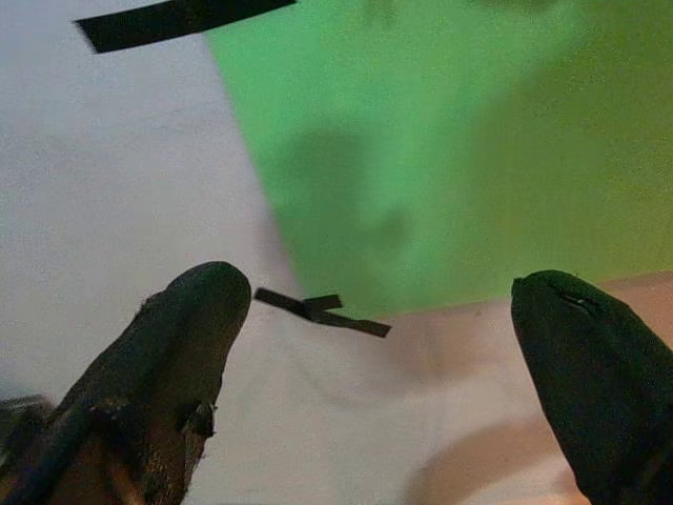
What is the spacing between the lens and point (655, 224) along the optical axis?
0.987 feet

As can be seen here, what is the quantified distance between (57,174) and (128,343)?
0.840ft

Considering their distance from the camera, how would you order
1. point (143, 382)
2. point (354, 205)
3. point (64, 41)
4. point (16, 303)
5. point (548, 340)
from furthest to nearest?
point (16, 303) > point (354, 205) > point (64, 41) > point (548, 340) > point (143, 382)

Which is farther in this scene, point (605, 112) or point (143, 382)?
point (605, 112)

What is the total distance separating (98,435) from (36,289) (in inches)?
13.37

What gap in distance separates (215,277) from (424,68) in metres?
0.190

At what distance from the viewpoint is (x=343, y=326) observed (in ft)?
1.189

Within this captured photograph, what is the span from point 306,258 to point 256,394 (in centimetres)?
18.0

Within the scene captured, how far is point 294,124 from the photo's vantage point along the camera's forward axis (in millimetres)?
253

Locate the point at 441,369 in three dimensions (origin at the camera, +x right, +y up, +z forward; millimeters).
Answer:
(95, -112, 405)

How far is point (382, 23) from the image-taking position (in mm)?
218

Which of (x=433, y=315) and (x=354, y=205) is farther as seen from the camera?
(x=433, y=315)

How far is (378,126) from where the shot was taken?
0.253 metres

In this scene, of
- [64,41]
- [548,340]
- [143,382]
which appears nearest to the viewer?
[143,382]

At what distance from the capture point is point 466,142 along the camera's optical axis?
0.259 metres

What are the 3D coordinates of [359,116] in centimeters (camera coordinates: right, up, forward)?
(1.1, 7.8, 24.9)

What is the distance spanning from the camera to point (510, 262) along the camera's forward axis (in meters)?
0.319

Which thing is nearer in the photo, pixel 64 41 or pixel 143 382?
pixel 143 382

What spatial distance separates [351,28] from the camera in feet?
0.725

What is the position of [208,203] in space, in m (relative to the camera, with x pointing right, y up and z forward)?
(-0.088, 0.032, 0.287)

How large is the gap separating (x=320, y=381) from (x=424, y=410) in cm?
12.0

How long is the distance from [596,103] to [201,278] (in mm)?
251

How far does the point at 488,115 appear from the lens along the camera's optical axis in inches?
9.76
